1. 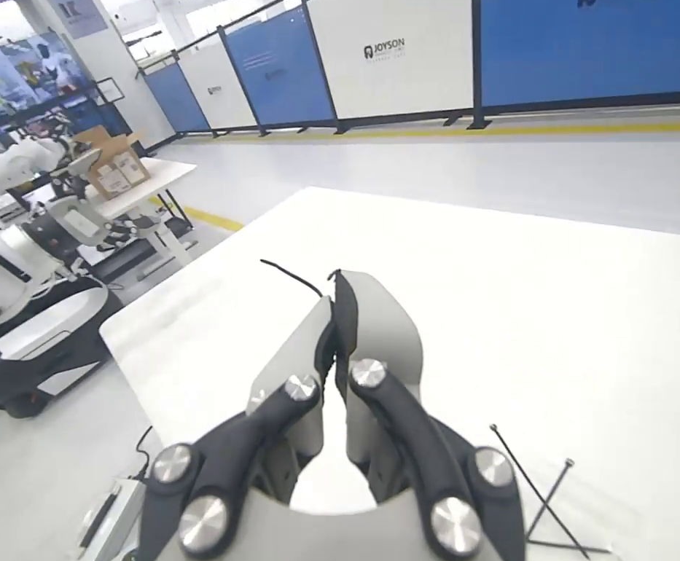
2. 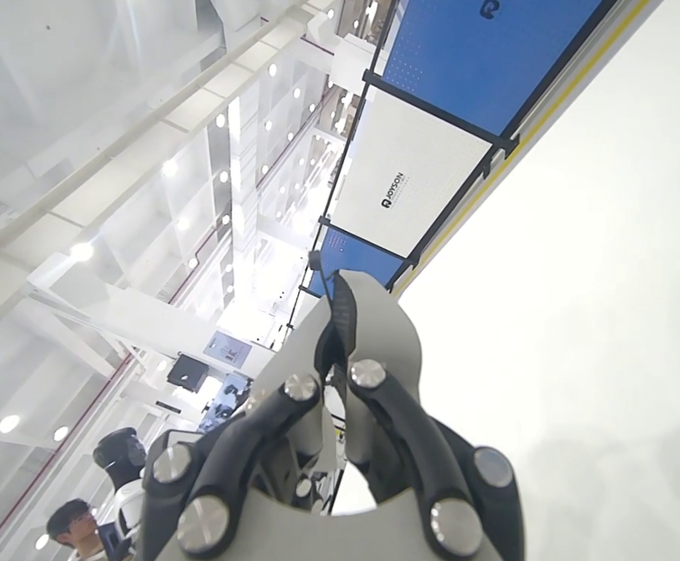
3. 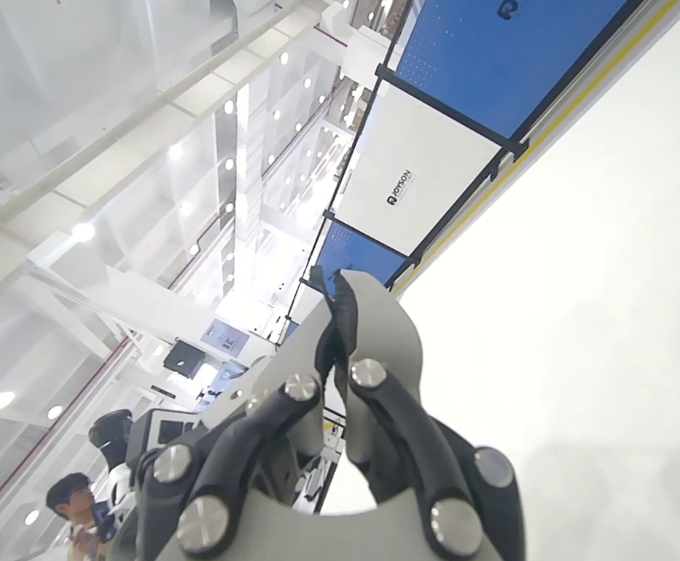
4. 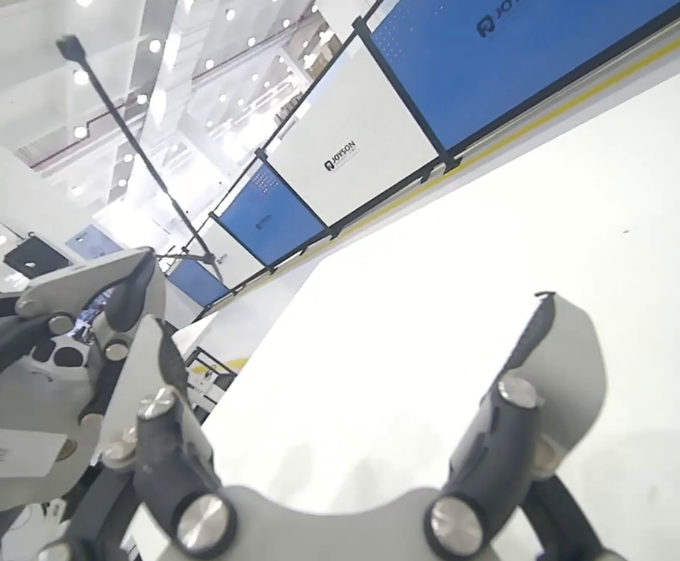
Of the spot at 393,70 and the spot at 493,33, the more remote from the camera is the spot at 393,70.
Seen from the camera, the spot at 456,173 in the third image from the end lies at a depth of 8.4 feet.
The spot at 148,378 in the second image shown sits 22.4 feet from the camera.
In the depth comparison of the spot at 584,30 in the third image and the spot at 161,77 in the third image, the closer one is the spot at 584,30 in the third image.
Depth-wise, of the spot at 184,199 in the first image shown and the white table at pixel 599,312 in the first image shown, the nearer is the white table at pixel 599,312 in the first image shown.
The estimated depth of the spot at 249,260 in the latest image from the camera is 14.7 feet.
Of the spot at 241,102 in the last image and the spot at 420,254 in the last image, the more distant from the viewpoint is the spot at 241,102 in the last image.
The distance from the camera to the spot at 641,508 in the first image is 0.7 feet.
